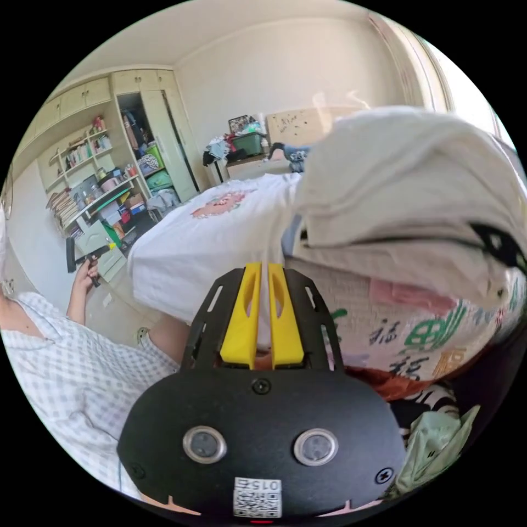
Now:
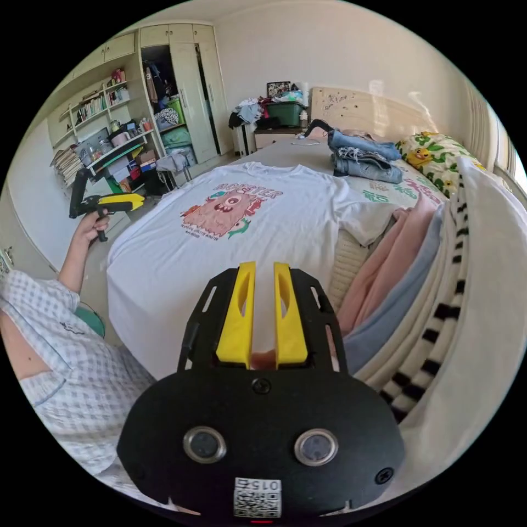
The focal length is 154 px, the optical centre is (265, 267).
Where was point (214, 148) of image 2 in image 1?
[193, 187]
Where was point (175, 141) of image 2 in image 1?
[158, 184]
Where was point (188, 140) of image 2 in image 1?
[169, 182]
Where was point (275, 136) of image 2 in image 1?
[245, 165]
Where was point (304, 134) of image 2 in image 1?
[268, 157]
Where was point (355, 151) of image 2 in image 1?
[302, 152]
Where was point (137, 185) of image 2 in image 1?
[129, 228]
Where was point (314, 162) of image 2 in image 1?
[277, 171]
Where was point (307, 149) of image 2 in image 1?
[271, 165]
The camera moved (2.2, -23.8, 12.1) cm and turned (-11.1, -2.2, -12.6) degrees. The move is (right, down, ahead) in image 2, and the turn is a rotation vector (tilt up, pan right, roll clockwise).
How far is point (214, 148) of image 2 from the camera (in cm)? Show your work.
In image 1: (193, 187)
Lens distortion: too large to triangulate
Estimated depth ~ 236.3 cm
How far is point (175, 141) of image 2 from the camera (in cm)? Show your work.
In image 1: (158, 184)
Lens distortion: too large to triangulate
Estimated depth ~ 173.6 cm
